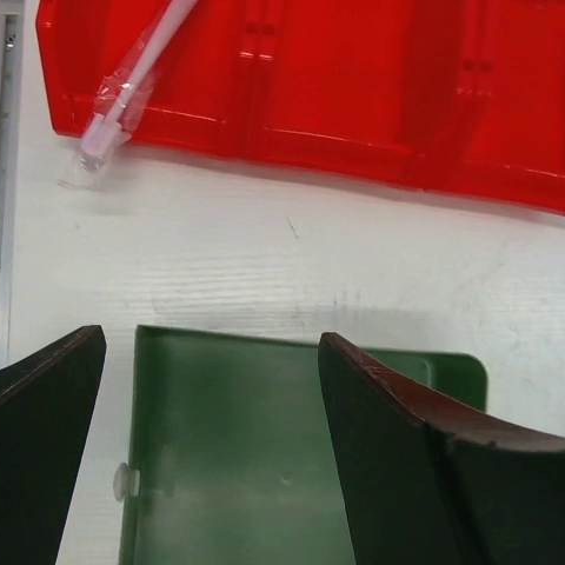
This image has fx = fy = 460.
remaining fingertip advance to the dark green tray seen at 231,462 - 22 millimeters.
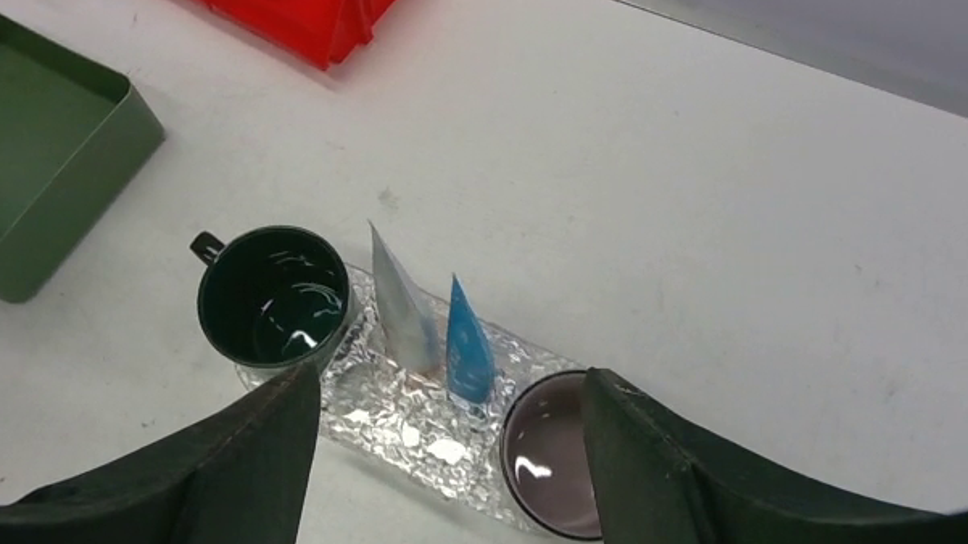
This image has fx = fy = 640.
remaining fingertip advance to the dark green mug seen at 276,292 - 210 millimeters.
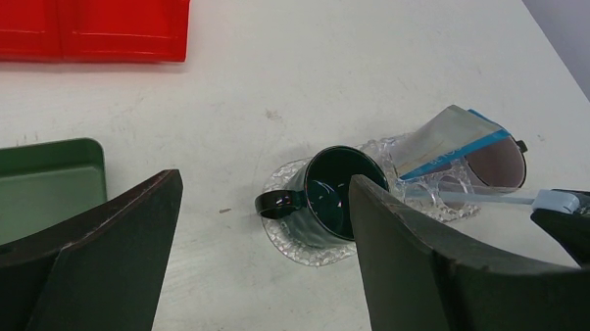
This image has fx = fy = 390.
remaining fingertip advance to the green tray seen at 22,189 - 93 millimeters.
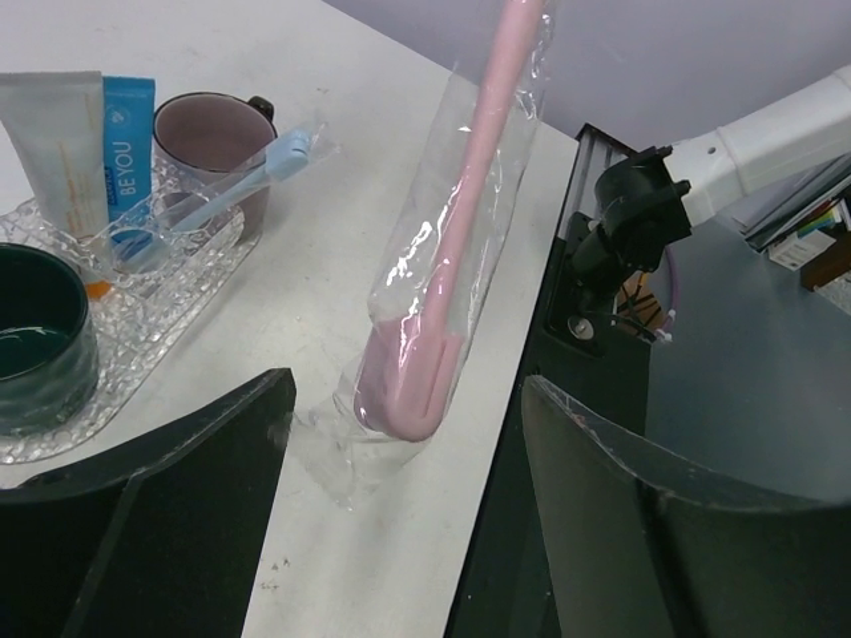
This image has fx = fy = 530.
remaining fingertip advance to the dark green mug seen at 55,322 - 129 millimeters.
